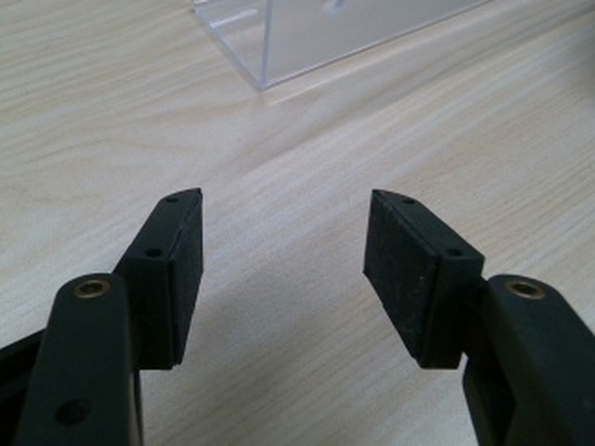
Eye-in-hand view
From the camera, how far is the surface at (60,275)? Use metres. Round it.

0.12 metres, roughly.

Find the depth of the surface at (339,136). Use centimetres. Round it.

Roughly 16 centimetres from the viewpoint.

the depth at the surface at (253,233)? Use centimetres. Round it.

It's about 14 centimetres away.

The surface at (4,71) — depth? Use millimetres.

I'd say 157 millimetres.

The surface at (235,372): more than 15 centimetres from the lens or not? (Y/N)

N

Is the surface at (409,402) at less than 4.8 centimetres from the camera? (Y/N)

N

